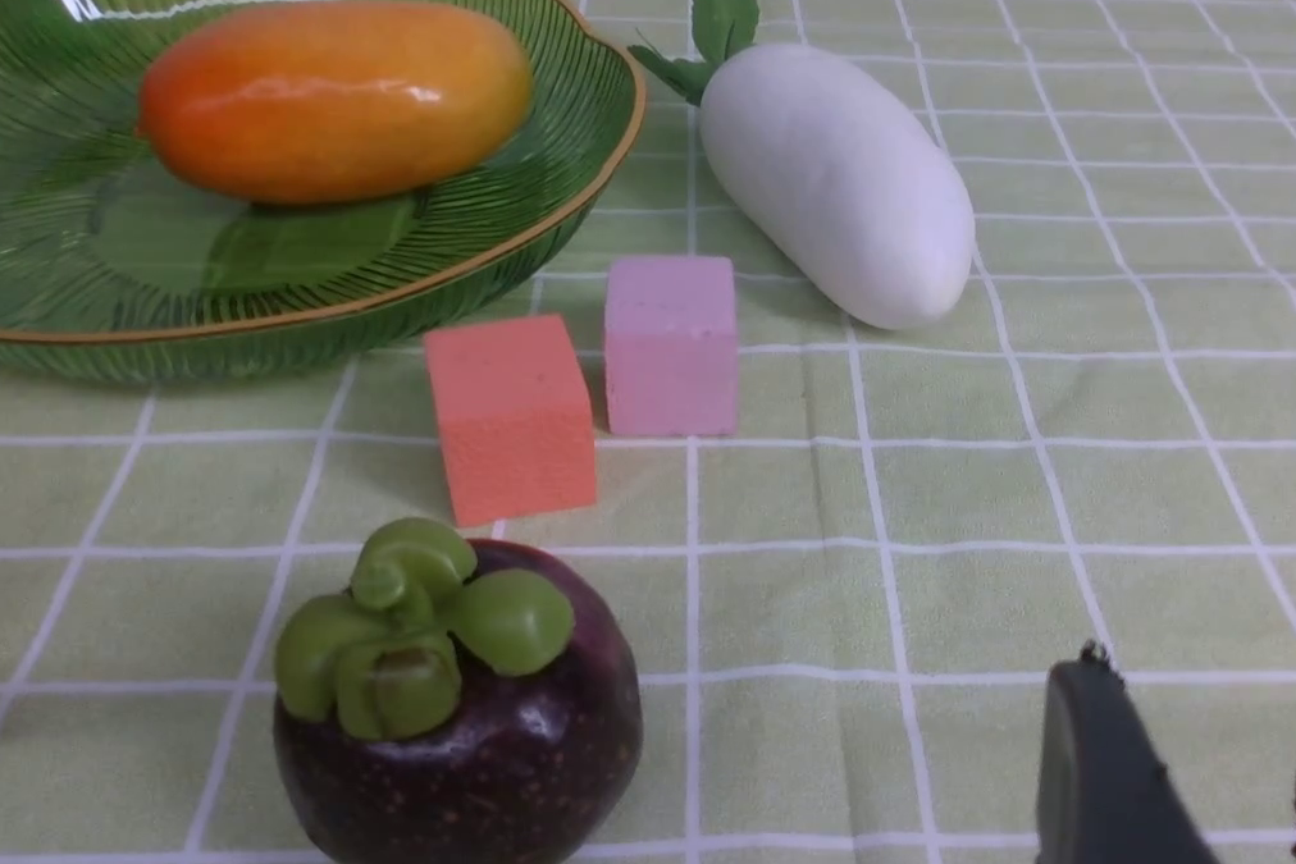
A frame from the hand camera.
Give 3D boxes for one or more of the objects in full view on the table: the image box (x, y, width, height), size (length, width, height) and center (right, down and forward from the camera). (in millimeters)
red block: [424, 315, 174, 212], [35, 33, 35], [-33, -1, 293] mm

